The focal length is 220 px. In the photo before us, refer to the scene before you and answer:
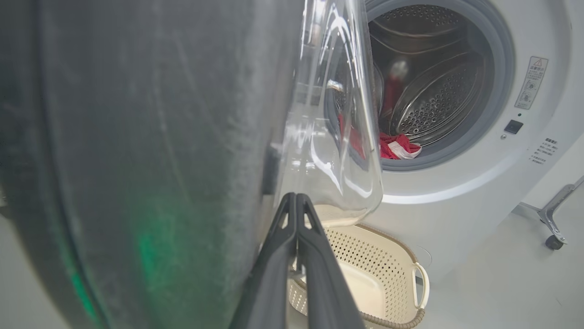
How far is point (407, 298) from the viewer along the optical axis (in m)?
0.46

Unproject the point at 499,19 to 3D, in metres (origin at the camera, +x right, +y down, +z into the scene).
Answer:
(0.302, -0.228, 0.306)

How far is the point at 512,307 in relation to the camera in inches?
23.78

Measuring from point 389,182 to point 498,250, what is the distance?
66.4 cm

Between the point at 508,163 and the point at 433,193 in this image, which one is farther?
the point at 433,193

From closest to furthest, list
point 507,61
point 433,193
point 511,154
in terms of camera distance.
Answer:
point 507,61, point 511,154, point 433,193

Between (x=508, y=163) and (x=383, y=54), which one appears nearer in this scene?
(x=508, y=163)

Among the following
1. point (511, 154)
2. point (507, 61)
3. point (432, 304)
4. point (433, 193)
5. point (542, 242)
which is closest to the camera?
point (507, 61)

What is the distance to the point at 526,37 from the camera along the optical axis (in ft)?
1.00

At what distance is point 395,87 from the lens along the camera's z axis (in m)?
0.68

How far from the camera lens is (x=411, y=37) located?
57.8cm

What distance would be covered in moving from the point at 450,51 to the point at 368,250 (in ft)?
1.85

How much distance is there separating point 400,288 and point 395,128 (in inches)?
18.95

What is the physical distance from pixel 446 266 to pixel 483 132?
1.130ft

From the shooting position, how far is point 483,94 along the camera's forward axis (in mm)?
369

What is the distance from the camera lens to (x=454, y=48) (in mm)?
562

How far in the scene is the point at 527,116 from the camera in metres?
0.35

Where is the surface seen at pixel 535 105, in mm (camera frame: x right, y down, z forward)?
(395, -113, 343)

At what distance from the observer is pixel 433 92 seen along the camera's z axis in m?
0.65

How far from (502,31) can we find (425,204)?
32.0cm

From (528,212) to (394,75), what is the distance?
1.02 metres

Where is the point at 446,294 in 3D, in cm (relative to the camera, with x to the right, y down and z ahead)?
(42.3, 32.9, 59.9)

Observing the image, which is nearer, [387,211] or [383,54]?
[387,211]
